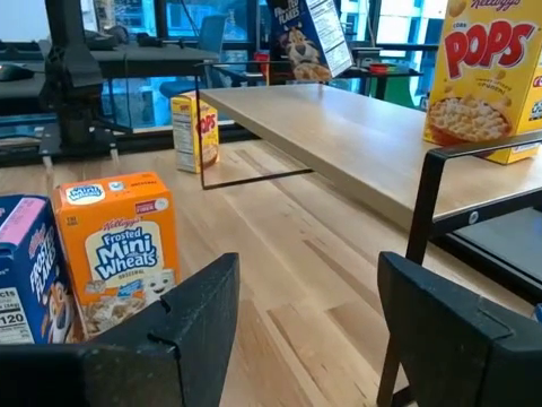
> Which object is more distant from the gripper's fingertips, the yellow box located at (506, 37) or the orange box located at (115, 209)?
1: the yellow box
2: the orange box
1
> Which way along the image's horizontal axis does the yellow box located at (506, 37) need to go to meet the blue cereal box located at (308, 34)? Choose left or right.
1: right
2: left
2
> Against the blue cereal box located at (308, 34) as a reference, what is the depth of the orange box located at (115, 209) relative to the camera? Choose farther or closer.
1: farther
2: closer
2
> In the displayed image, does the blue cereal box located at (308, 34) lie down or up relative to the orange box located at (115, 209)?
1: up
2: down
1
